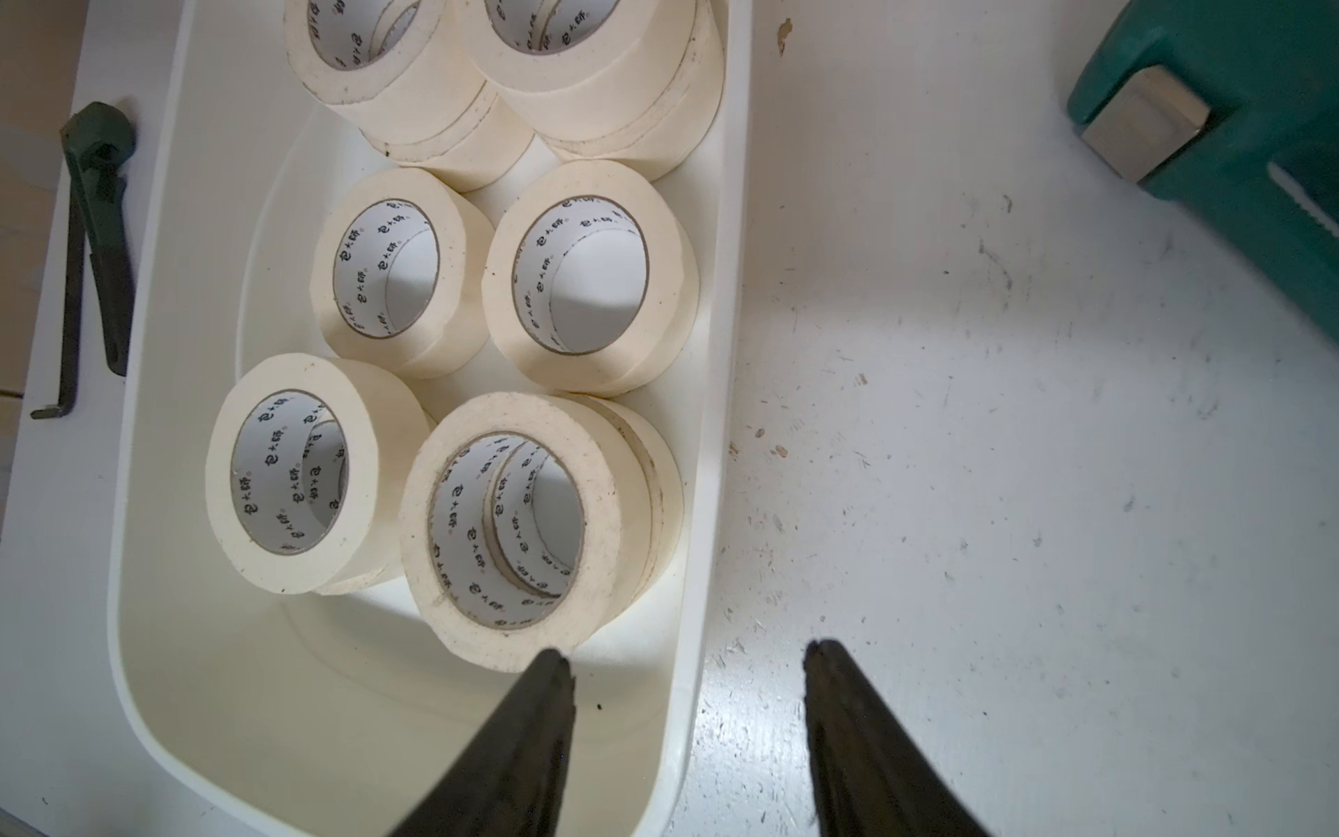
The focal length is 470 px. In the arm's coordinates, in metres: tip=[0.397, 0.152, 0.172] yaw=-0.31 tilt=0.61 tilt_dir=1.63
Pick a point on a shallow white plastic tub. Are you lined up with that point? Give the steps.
Shallow white plastic tub: at (304, 704)
Going straight down, the gripper lands at: (759, 547)
Gap right in the picture ≈ -0.268 m
Gap up in the picture ≈ -0.094 m
Picture right, in the arm's axes = (cos(yaw), sin(yaw)) = (cos(-0.31), sin(-0.31)) = (0.952, -0.305)
Picture up, in the arm's axes = (-sin(yaw), cos(yaw)) = (0.305, 0.952)
Move = gap right × picture right + gap up × picture up = -0.268 × (0.952, -0.305) + (-0.094) × (0.305, 0.952) = (-0.284, -0.008) m
Goal = tip + move = (0.397, 0.152) + (-0.284, -0.008) = (0.113, 0.144) m
Length of the move = √((-0.284)² + (-0.008)²) = 0.284 m
Lined up (within 0.02 m)? 0.284 ≥ 0.02, so no
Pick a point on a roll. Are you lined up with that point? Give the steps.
Roll: at (402, 248)
Going straight down, the gripper lands at: (759, 547)
Gap right in the picture ≈ -0.243 m
Gap up in the picture ≈ 0.178 m
Picture right, in the arm's axes = (cos(yaw), sin(yaw)) = (cos(-0.31), sin(-0.31)) = (0.952, -0.305)
Picture up, in the arm's axes = (-sin(yaw), cos(yaw)) = (0.305, 0.952)
Move = gap right × picture right + gap up × picture up = -0.243 × (0.952, -0.305) + 0.178 × (0.305, 0.952) = (-0.177, 0.244) m
Goal = tip + move = (0.397, 0.152) + (-0.177, 0.244) = (0.220, 0.396) m
Length of the move = √((-0.177)² + 0.244²) = 0.301 m
Lined up (within 0.02 m)? 0.301 ≥ 0.02, so no
